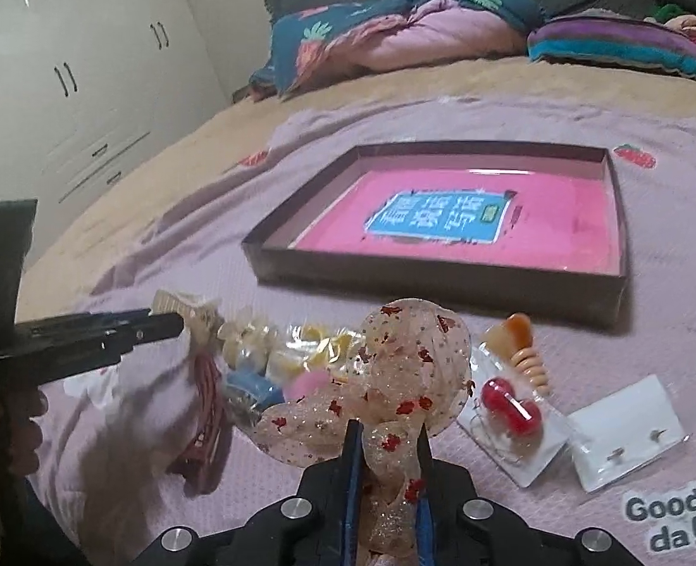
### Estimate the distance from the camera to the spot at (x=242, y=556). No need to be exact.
Roughly 6 centimetres

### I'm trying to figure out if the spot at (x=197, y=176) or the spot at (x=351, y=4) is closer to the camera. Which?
The spot at (x=197, y=176)

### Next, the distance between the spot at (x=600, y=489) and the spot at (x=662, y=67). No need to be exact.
Roughly 122 centimetres

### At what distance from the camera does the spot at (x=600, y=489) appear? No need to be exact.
Roughly 13 centimetres

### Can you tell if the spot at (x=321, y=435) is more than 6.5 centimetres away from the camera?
Yes

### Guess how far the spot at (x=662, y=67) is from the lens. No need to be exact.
Roughly 72 centimetres

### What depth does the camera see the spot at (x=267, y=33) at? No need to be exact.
Roughly 224 centimetres

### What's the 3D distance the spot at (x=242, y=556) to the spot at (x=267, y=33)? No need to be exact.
Roughly 287 centimetres

